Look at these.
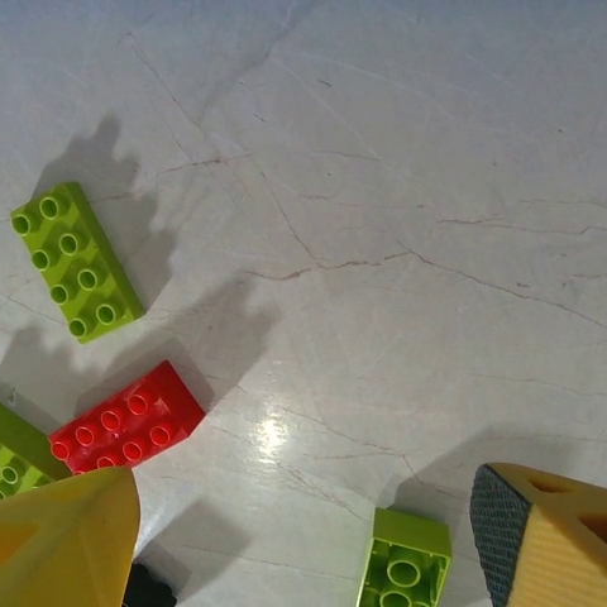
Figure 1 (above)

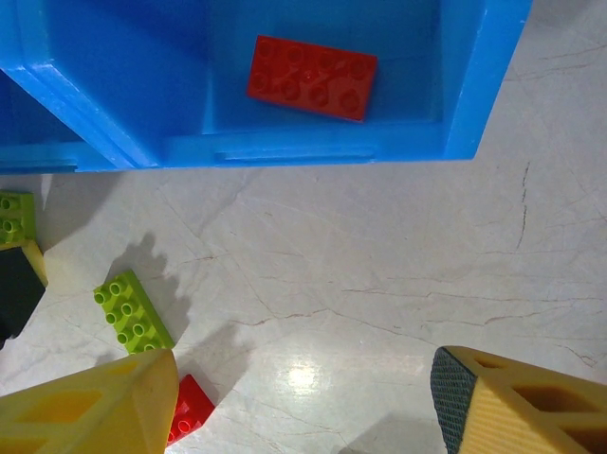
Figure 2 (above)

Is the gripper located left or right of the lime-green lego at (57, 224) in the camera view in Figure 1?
Right.
